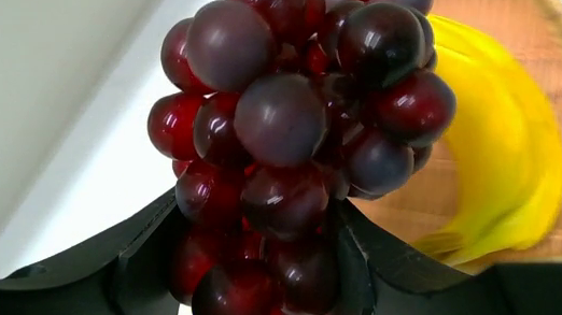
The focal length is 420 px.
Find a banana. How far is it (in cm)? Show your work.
Pixel: (502, 137)
Opposite edges: (487, 253), (502, 47)
Apparent span = sqrt((502 - 487)**2 + (253 - 47)**2) = 207 px
Actual span ~ 10.9 cm
Distance from the camera = focal length * actual span / apparent span = 420 * 10.9 / 207 = 22.1 cm
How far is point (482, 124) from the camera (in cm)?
21.4
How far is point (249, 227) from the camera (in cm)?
11.5
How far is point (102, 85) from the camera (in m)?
0.421
